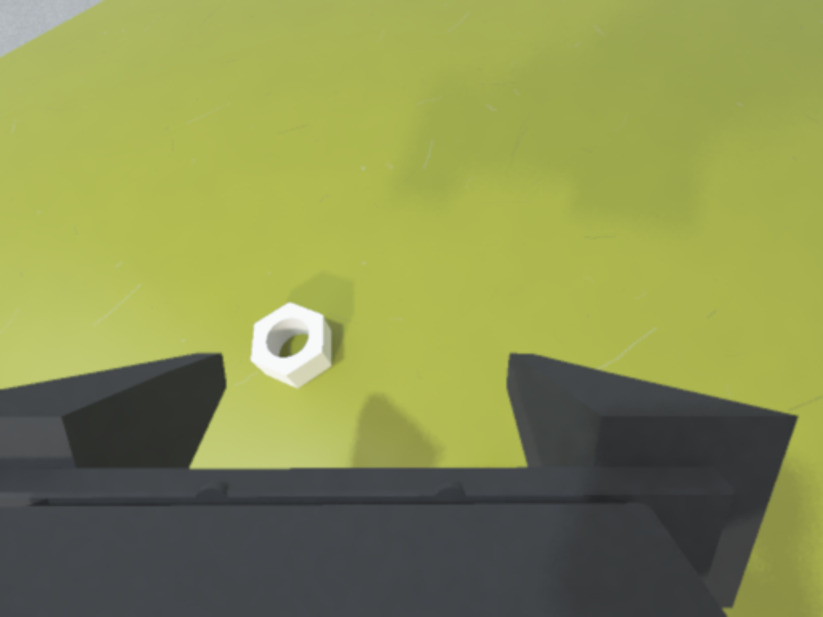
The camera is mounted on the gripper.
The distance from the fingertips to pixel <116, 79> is 382 millimeters.
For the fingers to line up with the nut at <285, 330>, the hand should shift 47 millimeters to the left.
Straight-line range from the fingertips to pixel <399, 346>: 86 millimeters.
